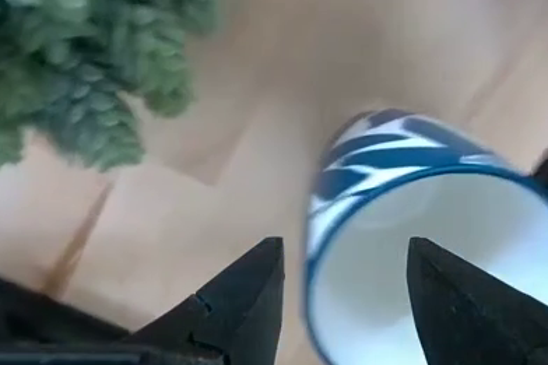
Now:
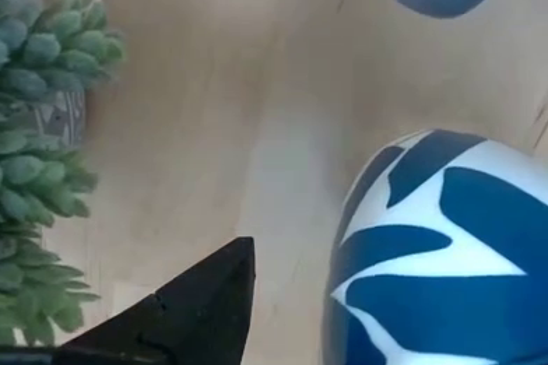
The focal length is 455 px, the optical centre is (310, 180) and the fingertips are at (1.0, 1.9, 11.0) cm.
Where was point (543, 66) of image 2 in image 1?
[482, 67]
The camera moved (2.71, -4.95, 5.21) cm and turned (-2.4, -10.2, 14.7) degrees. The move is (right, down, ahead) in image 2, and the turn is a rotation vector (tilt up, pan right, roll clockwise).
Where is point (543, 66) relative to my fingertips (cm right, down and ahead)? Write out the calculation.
Same point in image 1: (482, 67)
Lens distortion: small
Corrected for the turn = (482, 67) rotated by (2.4, 10.2, -14.7) degrees = (543, -19)
Parallax in y = -19 - 66 = -85 px
Pixels from centre = -19 - 180 = -199 px
Depth = (focal length * move down - pixels from centre * move ahead) / parallax = (455 * (-4.95) - (-199) * 5.21) / (-85) = (-2252.25 - (-1036.79)) / (-85) = -1215.46 / (-85) = 14.3 cm
Right of the camera = (x - centre x) * depth / focal length = (543 - 310) * 14.3 / 455 = 7.3 cm
Down from the camera = (y - centre y) * depth / focal length = (66 - 180) * 14.3 / 455 = -3.6 cm
From the fingertips = (right, down, depth) - fingertips = (7.3, -3.6, 14.3) - (1.0, 1.9, 11.0) = (6.3, -5.5, 3.3) cm
Between the fingers? no
